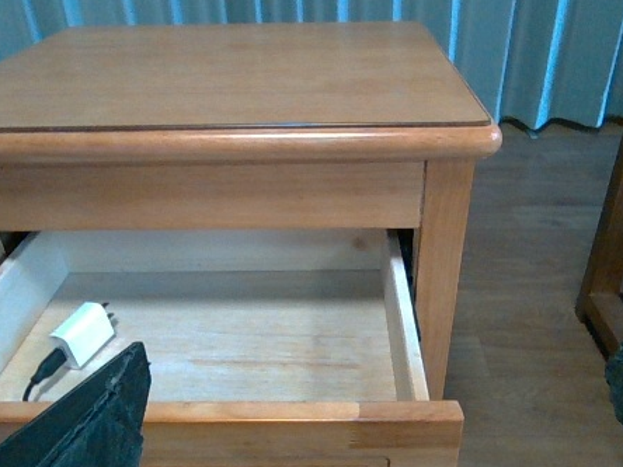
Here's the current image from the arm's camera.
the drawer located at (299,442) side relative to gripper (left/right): left
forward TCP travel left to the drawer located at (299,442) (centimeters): 12.7
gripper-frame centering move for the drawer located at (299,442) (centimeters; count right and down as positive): -2.1, 17.9
